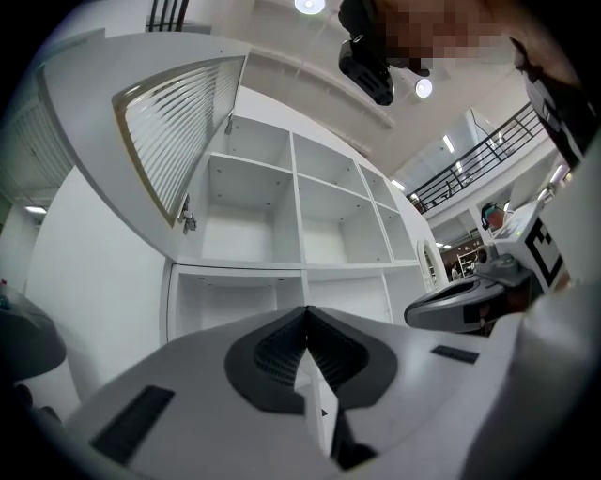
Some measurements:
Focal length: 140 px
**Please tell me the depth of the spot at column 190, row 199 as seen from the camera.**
Roughly 258 mm.

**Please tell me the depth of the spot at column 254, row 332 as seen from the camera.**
Roughly 64 mm.

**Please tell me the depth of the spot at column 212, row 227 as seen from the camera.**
Roughly 482 mm.

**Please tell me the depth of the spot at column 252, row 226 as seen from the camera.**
Roughly 564 mm.

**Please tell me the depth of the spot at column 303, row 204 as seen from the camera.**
Roughly 609 mm.

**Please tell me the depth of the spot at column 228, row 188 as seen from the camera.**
Roughly 464 mm.

